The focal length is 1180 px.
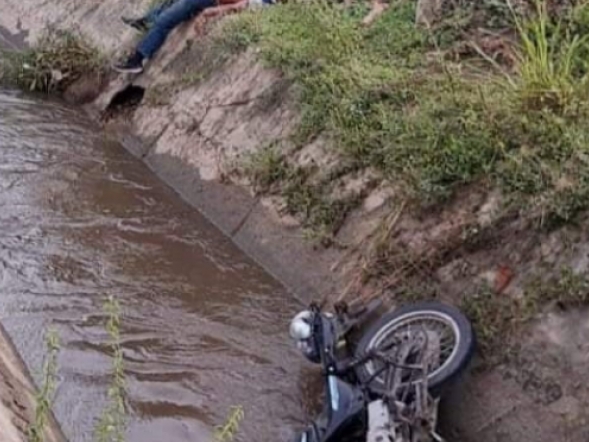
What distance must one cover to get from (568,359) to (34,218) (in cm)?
451

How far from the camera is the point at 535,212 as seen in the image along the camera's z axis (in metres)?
6.58

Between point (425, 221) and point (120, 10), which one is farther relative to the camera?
point (120, 10)

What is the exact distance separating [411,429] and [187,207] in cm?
394

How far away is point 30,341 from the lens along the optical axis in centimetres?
713

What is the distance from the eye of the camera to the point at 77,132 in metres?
11.0

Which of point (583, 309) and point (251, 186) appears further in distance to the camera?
point (251, 186)

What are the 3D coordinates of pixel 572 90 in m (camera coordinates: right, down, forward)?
(1.68, -0.79, 7.11)

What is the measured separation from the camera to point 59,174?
9.87 metres

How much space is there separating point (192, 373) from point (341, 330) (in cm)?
91

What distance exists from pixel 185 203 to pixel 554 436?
14.3 feet

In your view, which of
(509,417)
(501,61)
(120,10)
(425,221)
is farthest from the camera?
(120,10)

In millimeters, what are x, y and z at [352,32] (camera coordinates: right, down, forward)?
(467, -1518, 9458)

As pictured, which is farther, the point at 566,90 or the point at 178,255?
the point at 178,255

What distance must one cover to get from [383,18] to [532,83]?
9.13 ft

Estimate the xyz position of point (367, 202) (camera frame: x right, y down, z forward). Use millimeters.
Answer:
(480, -122, 7735)

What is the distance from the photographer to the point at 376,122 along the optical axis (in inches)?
319

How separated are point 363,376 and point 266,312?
64.1 inches

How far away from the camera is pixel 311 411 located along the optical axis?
6520mm

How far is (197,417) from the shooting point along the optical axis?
639 cm

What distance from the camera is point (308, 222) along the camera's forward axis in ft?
26.4

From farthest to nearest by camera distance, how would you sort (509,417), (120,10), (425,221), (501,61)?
(120,10)
(501,61)
(425,221)
(509,417)

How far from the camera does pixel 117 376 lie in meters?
4.14
